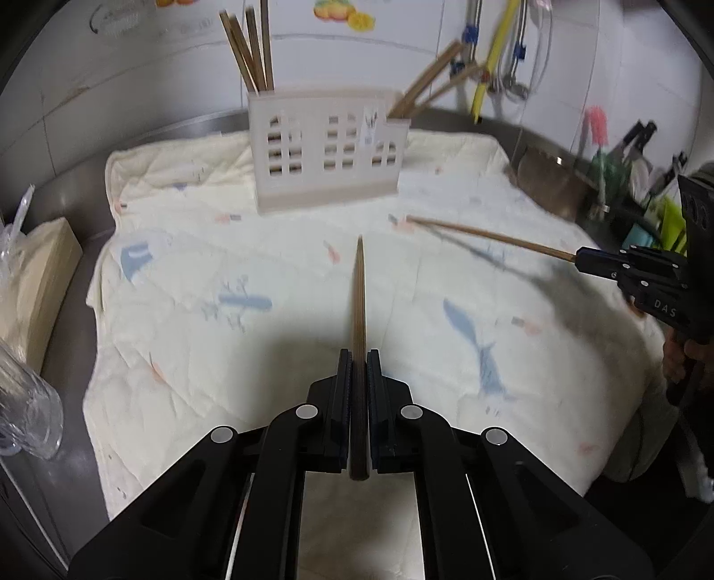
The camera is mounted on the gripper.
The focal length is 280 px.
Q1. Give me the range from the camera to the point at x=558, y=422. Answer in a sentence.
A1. Relative to the camera, the point at x=558, y=422 sits at a depth of 15.2 cm.

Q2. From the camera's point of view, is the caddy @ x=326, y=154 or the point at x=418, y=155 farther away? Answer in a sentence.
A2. Depth comparison of the point at x=418, y=155 and the caddy @ x=326, y=154: the farther is the point at x=418, y=155.

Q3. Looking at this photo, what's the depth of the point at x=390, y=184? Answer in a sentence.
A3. The camera sees the point at x=390, y=184 at a depth of 34.9 cm.

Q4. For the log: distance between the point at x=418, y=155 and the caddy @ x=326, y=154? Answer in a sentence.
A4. From the point at x=418, y=155 to the caddy @ x=326, y=154 it is 23.3 cm.

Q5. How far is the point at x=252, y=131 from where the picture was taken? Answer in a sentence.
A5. Relative to the camera, the point at x=252, y=131 sits at a depth of 23.4 cm.

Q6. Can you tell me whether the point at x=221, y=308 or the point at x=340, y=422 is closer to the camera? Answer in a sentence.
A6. When the point at x=221, y=308 and the point at x=340, y=422 are compared by distance to the camera, the closer is the point at x=340, y=422.

